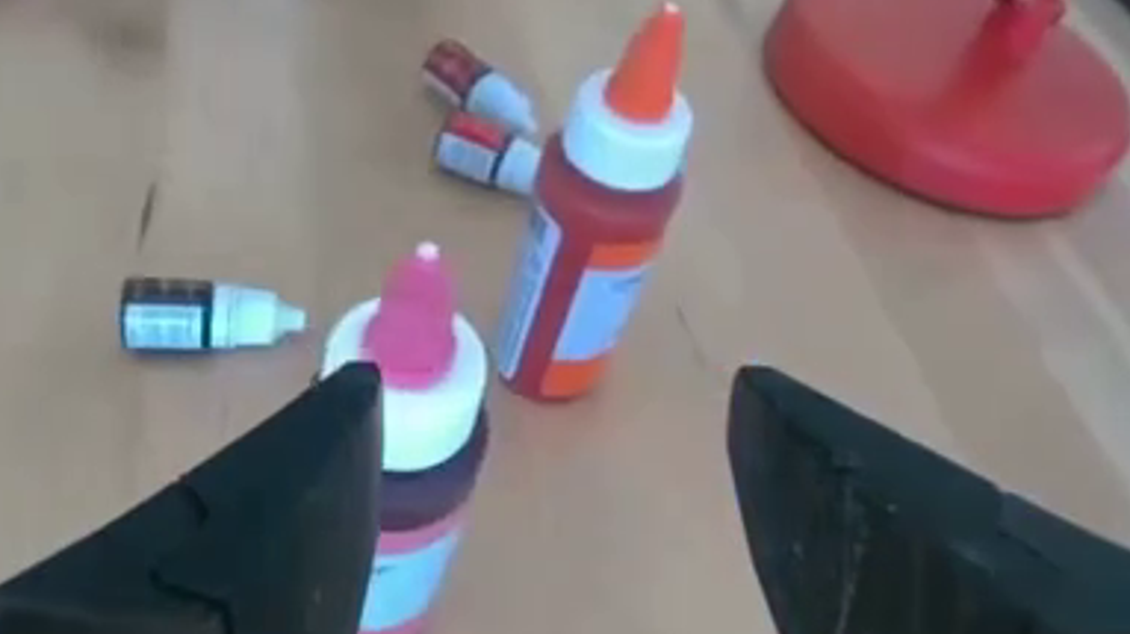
Toward the orange-tipped bottle seen at x=609, y=181, the pink-tipped bottle seen at x=405, y=328 must move in the image in this vertical direction: up.
To place the orange-tipped bottle seen at x=609, y=181 at the pink-tipped bottle seen at x=405, y=328, the robot would have to move it horizontally to the left in the image.
Camera depth of the orange-tipped bottle seen at x=609, y=181 relative to the pink-tipped bottle seen at x=405, y=328: farther.
